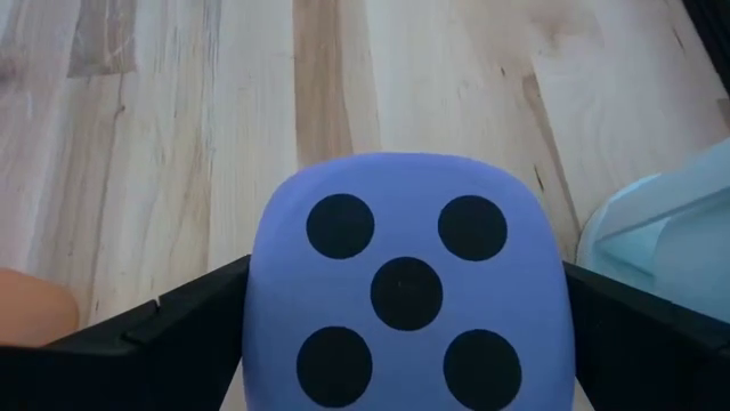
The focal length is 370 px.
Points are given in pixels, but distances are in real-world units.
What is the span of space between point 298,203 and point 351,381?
0.04 meters

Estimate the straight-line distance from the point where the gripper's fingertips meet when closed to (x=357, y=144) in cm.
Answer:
9.8

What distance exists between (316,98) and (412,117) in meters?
0.05

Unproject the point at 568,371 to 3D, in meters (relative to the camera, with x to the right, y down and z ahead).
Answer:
(0.045, 0.036, 0.081)

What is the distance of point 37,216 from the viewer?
18.5 cm

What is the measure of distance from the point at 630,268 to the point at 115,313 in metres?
0.23

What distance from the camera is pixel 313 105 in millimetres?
200

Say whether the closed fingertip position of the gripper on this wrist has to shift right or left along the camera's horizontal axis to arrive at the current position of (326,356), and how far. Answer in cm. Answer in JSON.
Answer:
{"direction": "left", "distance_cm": 1.9}

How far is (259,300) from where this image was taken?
3.25 inches

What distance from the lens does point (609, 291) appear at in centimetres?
8.0

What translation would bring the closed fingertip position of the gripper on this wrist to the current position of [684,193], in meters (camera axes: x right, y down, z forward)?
(0.085, -0.023, 0.000)

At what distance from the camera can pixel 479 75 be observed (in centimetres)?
20.2

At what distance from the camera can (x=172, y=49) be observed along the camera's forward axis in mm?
215

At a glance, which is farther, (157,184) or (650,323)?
(157,184)

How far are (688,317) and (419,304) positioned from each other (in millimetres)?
49

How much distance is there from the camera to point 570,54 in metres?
0.20

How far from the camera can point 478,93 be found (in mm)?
199

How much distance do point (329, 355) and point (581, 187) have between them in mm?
157

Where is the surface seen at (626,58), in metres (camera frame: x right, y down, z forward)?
(0.144, -0.082, 0.202)

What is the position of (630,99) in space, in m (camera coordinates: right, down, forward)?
(0.140, -0.057, 0.194)

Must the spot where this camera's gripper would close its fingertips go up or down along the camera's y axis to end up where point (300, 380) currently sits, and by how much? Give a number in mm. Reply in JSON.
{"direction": "down", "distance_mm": 18}

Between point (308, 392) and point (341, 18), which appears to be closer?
point (308, 392)

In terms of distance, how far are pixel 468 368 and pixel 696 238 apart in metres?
0.08

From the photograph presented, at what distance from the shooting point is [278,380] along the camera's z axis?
3.06 inches

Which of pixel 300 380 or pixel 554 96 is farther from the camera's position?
pixel 554 96

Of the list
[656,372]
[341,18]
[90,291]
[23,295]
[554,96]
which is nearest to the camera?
[656,372]

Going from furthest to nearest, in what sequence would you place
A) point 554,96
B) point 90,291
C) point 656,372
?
point 554,96, point 90,291, point 656,372
